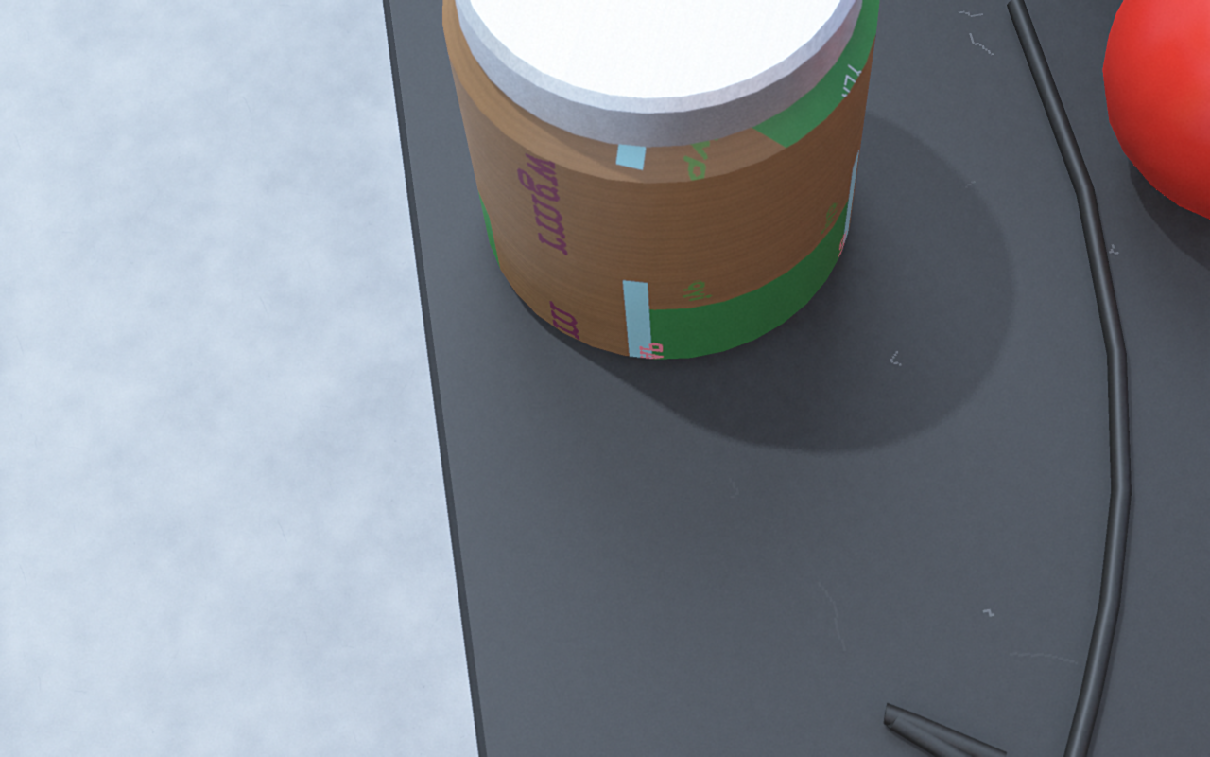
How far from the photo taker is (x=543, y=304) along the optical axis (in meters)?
0.402

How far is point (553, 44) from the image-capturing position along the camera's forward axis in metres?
0.327

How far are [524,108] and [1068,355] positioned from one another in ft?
0.476

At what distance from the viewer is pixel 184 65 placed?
4.697 ft

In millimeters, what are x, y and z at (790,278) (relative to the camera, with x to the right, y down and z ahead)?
(40, -22, 389)

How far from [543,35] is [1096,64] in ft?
0.566

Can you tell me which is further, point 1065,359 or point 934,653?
point 1065,359

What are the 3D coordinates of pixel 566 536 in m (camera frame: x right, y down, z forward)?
(-0.008, 0.034, 0.392)

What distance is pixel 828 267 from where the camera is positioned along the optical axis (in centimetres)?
40.5

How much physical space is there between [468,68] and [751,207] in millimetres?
62

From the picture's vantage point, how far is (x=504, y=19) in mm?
330

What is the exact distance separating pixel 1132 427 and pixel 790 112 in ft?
0.386

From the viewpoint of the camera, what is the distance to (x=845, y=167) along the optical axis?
372mm

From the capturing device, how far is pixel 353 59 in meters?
1.426

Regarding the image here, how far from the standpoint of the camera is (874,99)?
438 millimetres

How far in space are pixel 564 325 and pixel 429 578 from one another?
0.848m

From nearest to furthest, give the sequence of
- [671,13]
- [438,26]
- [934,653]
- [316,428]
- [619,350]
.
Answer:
[671,13]
[934,653]
[619,350]
[438,26]
[316,428]

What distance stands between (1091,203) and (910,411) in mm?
67

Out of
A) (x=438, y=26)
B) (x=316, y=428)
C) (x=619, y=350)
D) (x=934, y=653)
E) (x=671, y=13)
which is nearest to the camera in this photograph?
(x=671, y=13)

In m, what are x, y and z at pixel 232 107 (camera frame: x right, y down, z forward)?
(-0.294, -0.214, 1.411)

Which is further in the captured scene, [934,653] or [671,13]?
[934,653]

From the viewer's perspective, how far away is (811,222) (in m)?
0.374
